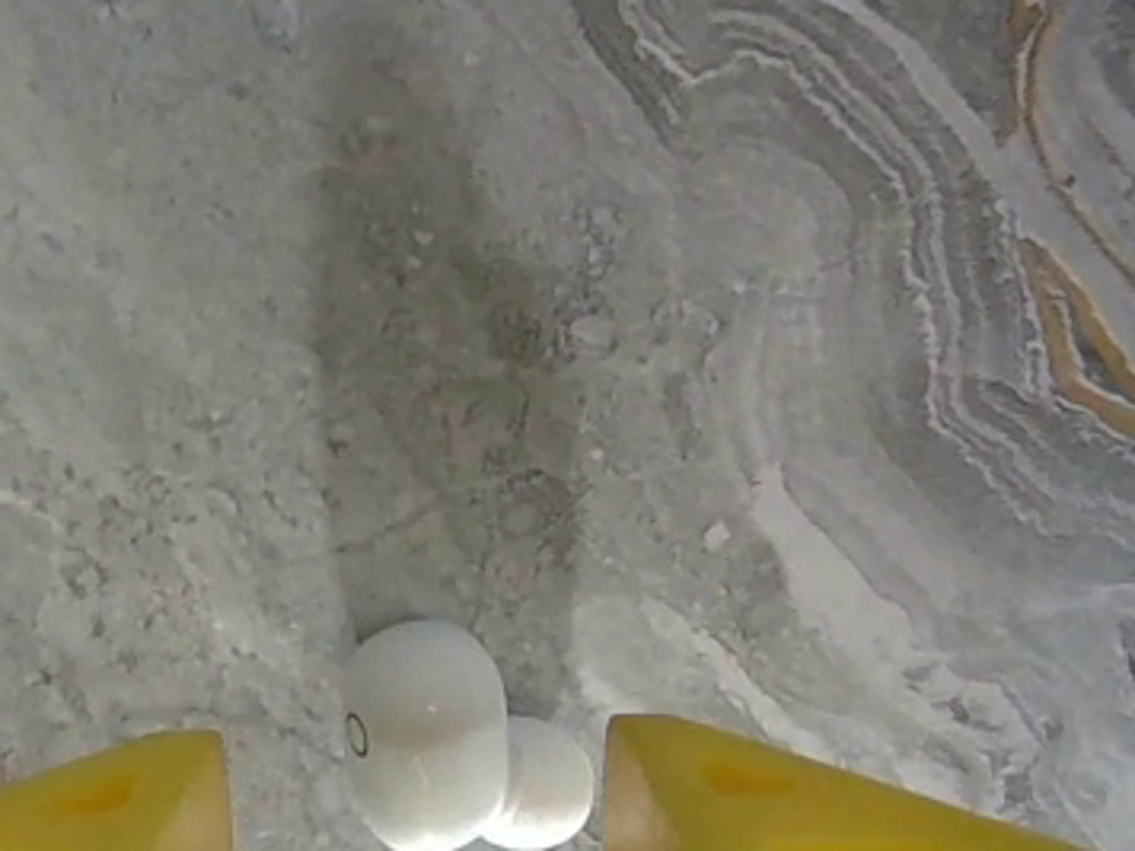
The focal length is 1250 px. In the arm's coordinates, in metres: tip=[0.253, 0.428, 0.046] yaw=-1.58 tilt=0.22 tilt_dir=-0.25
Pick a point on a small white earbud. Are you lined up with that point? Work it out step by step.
Small white earbud: at (451, 741)
Spot straight below the gripper: (407, 666)
Error right in the image ≈ 0.003 m
Error up in the image ≈ -0.006 m
Image right, in the arm's axes = (cos(yaw), sin(yaw)) = (cos(-1.58), sin(-1.58)) = (-0.009, -1.000)
Image up, in the arm's axes = (-sin(yaw), cos(yaw)) = (1.000, -0.009)
Move = error right × image right + error up × image up = 0.003 × (-0.009, -1.000) + (-0.006) × (1.000, -0.009) = (-0.006, -0.003) m
Target = tip + move = (0.253, 0.428) + (-0.006, -0.003) = (0.247, 0.425) m
Length of the move = √((-0.006)² + (-0.003)²) = 0.007 m
Lined up (within 0.02 m)? 0.007 < 0.02, so yes
